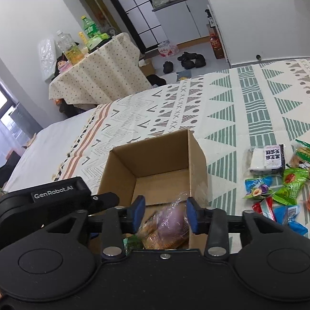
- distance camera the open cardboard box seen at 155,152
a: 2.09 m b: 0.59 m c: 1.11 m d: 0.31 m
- d
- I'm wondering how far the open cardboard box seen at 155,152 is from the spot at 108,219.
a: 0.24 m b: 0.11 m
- a
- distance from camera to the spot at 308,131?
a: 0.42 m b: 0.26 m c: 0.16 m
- b
